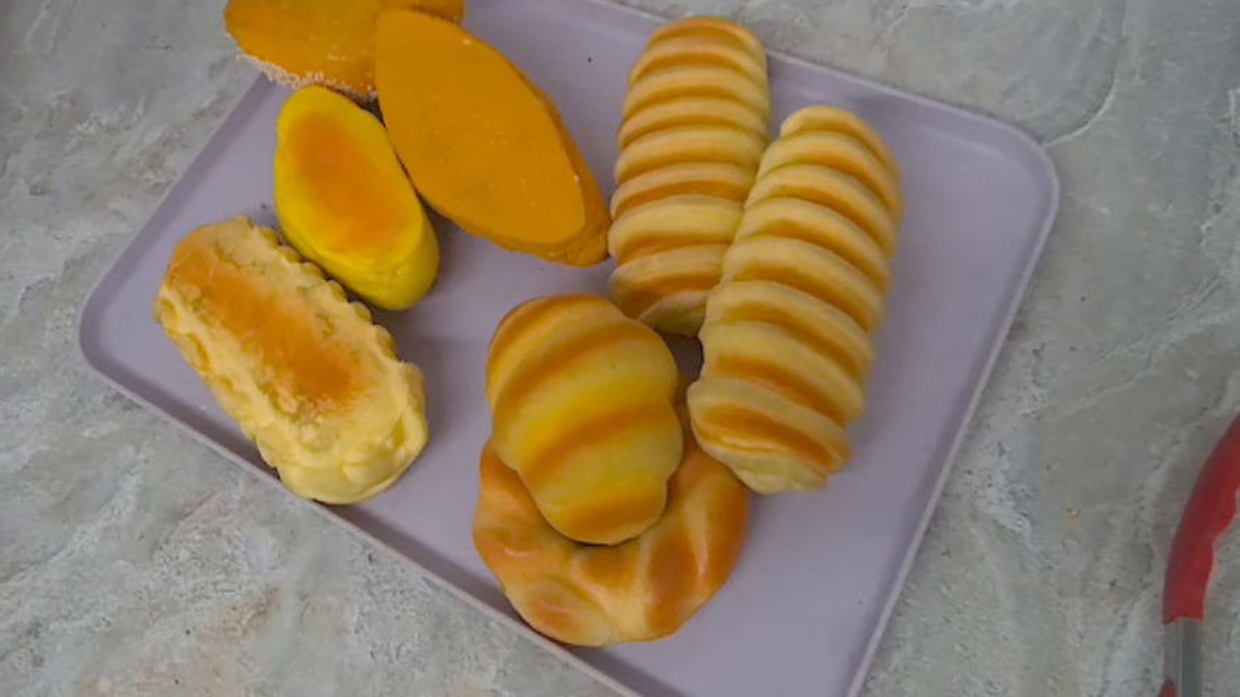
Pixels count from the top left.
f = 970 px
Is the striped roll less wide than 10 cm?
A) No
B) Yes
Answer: B) Yes
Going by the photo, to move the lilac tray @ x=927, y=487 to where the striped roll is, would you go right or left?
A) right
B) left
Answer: B) left
